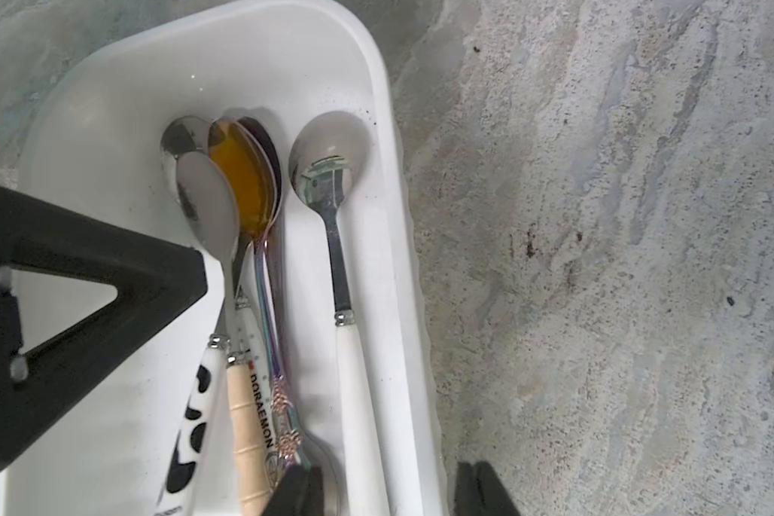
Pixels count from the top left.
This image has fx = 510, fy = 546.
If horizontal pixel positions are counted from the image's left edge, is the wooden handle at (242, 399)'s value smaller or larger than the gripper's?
Smaller
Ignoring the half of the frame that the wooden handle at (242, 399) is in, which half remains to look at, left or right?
Right
